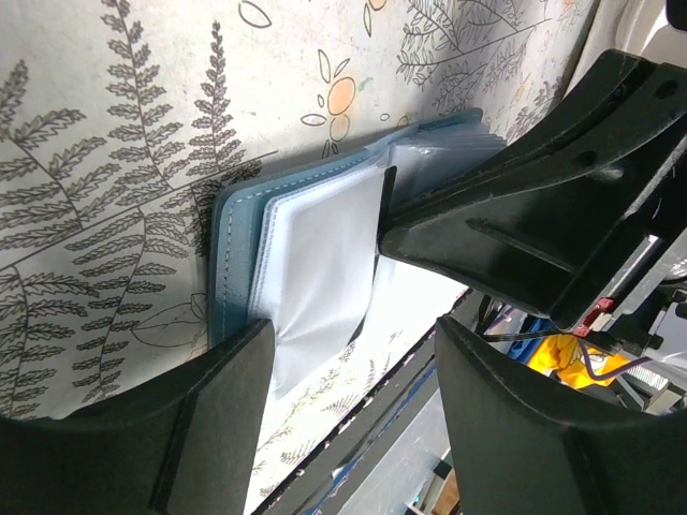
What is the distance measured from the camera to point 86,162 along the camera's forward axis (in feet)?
0.283

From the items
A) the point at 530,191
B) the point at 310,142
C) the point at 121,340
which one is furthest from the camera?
the point at 530,191

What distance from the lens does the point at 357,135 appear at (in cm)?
15.3

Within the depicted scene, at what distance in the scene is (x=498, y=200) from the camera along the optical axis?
0.561 ft

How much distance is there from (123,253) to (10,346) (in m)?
0.027

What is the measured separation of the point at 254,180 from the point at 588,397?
9.0cm

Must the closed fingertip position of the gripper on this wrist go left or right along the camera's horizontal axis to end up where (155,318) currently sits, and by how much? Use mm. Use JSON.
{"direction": "left", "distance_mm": 51}

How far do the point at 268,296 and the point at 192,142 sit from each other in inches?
2.10

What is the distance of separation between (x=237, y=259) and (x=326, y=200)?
33 millimetres

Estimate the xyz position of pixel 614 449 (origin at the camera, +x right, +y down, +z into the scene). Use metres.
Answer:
(0.027, 0.019, 0.045)

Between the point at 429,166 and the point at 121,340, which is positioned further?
the point at 429,166

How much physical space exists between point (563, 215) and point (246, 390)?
0.136m

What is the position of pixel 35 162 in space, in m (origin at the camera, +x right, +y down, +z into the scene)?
(-0.052, -0.016, 0.079)

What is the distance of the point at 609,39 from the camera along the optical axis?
311 millimetres

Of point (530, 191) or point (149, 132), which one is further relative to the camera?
point (530, 191)

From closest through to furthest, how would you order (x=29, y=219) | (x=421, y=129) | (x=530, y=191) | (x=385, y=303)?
1. (x=29, y=219)
2. (x=530, y=191)
3. (x=421, y=129)
4. (x=385, y=303)

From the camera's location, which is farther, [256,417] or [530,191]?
[530,191]

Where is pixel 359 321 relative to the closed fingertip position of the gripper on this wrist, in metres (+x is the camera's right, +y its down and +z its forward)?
(0.004, 0.008, 0.054)

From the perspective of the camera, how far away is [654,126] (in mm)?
148

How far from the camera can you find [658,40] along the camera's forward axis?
191mm

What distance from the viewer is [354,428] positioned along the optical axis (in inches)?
11.78

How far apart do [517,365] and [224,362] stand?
0.209 feet

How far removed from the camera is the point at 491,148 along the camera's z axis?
19.9 centimetres

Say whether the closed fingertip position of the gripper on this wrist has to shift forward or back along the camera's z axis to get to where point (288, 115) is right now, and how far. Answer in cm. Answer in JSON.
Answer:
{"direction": "back", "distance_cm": 2.6}

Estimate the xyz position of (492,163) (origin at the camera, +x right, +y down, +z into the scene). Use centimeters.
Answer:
(5.8, -3.7, 17.8)

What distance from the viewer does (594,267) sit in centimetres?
17.3

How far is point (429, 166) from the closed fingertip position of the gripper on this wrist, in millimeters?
71
